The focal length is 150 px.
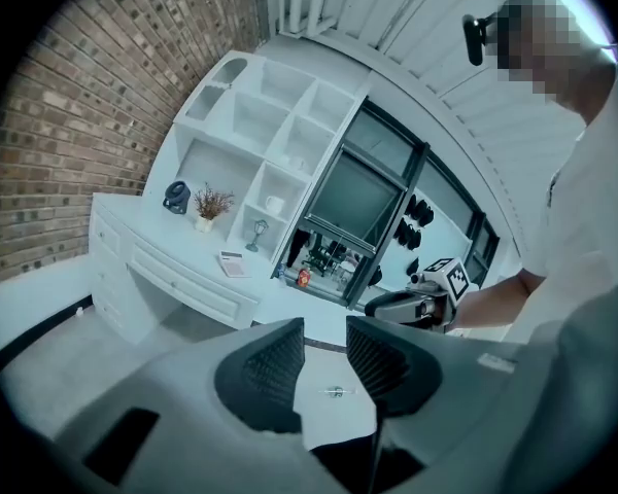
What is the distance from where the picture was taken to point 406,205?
1491mm

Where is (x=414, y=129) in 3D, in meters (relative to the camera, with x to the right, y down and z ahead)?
(1.246, -1.421, 1.347)

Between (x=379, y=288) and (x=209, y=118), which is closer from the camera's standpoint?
(x=209, y=118)

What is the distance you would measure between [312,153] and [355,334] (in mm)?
1155

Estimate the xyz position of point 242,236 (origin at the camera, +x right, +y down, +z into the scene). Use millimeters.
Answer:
(-451, -72, 1015)

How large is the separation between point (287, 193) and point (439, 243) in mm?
2125

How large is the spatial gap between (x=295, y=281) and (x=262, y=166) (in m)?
1.157

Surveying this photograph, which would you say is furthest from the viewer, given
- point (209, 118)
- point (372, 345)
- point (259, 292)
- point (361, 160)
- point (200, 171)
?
point (361, 160)

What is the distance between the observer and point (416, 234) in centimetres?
162.8

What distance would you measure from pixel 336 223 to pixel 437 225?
144.9 centimetres

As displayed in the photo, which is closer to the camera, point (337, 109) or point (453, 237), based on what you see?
point (337, 109)

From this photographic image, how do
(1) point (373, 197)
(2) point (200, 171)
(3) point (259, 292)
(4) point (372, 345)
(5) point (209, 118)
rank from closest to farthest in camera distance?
(4) point (372, 345), (3) point (259, 292), (5) point (209, 118), (2) point (200, 171), (1) point (373, 197)

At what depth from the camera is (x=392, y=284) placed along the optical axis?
1764 millimetres

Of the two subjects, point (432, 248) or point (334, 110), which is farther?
point (432, 248)

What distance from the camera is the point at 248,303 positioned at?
0.507 m

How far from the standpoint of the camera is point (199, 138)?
33.30 inches

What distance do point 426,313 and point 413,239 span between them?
177.7 centimetres

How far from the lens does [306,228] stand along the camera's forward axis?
150.2 cm

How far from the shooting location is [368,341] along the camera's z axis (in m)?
0.072

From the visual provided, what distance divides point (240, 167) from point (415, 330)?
50.41 inches

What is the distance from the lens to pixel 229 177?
103.2 cm

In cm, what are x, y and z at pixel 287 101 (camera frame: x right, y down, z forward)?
(-16.1, -100.5, 83.2)

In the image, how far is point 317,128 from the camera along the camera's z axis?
77.3 cm
